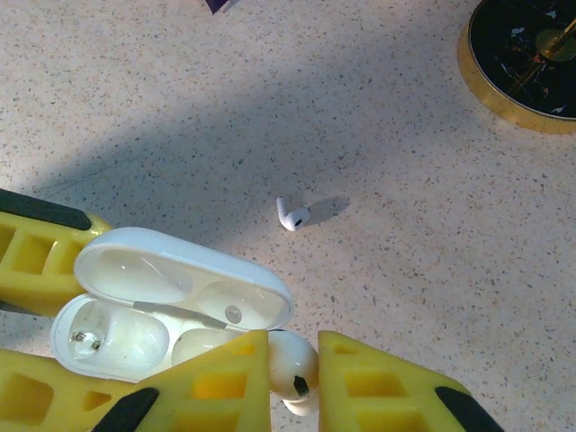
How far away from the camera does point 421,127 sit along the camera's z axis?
309 mm

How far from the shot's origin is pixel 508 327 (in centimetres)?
25.9

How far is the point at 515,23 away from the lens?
316mm

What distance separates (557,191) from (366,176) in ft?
0.522

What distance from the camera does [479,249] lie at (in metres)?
0.276

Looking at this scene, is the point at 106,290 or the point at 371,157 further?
the point at 371,157

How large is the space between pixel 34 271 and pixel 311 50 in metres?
0.310

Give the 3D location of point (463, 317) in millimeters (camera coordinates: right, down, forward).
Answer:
(130, 73, 261)

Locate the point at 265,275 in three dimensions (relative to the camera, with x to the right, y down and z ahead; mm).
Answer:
(-7, 16, 99)

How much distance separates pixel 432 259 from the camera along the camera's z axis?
27.5 cm

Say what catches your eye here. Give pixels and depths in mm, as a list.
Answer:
- open case [171,306]: 99 mm

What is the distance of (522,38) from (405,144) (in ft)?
0.474

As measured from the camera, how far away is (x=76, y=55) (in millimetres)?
337

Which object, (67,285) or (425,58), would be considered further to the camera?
(425,58)

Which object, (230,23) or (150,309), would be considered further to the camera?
(230,23)

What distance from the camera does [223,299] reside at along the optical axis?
10.0 centimetres

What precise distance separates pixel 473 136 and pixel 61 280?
0.320 metres

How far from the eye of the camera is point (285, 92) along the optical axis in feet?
1.055
